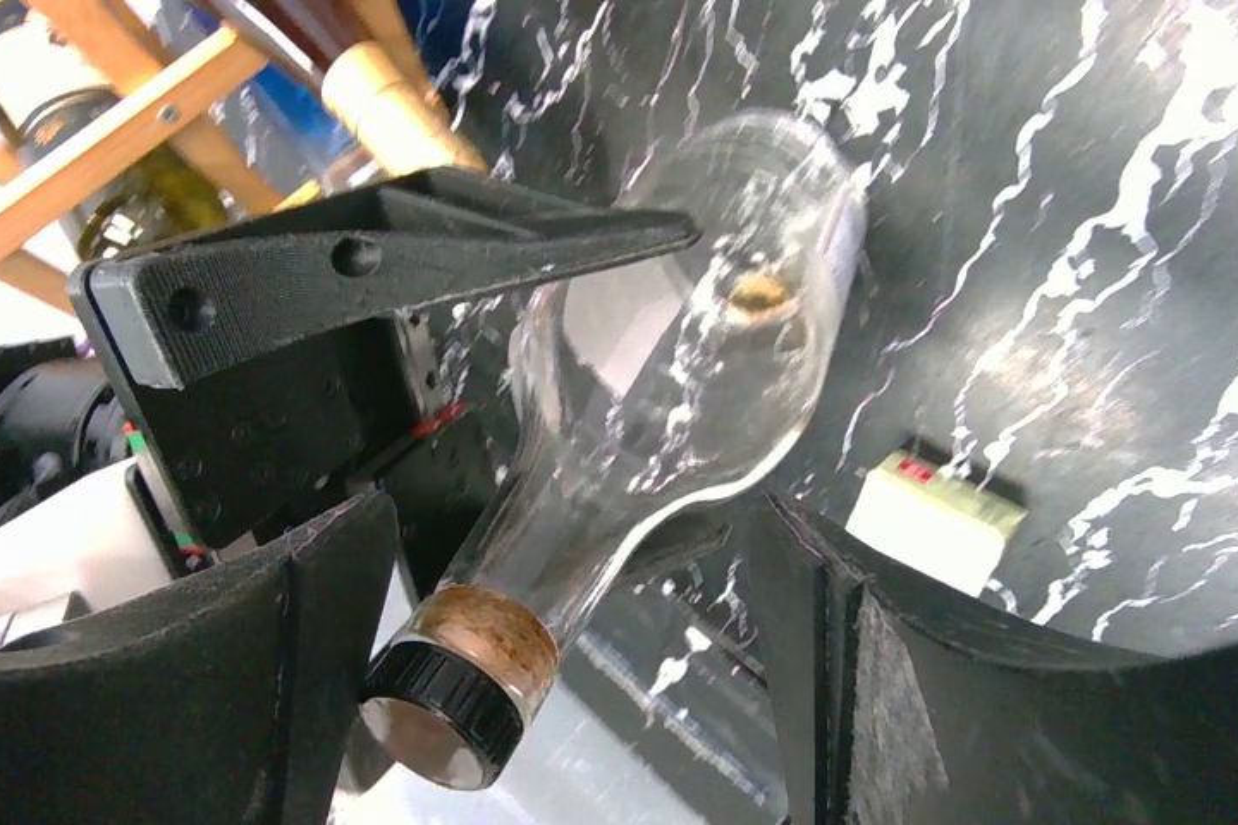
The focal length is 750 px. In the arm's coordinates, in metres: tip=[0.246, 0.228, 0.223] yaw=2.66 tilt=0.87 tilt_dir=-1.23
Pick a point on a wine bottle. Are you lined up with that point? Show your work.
Wine bottle: pixel (45, 93)
Spot straight below the gripper: (695, 448)
Error right in the image ≈ -0.353 m
Error up in the image ≈ 0.101 m
Image right, in the arm's axes = (cos(yaw), sin(yaw)) = (cos(2.66), sin(2.66)) = (-0.886, 0.463)
Image up, in the arm's axes = (-sin(yaw), cos(yaw)) = (-0.463, -0.886)
Move = error right · image right + error up · image up = -0.353 · (-0.886, 0.463) + 0.101 · (-0.463, -0.886) = (0.266, -0.253) m
Goal = tip + move = (0.246, 0.228) + (0.266, -0.253) = (0.512, -0.025) m
Length of the move = √(0.266² + (-0.253)²) = 0.367 m
Lined up (within 0.02 m)? 0.367 ≥ 0.02, so no
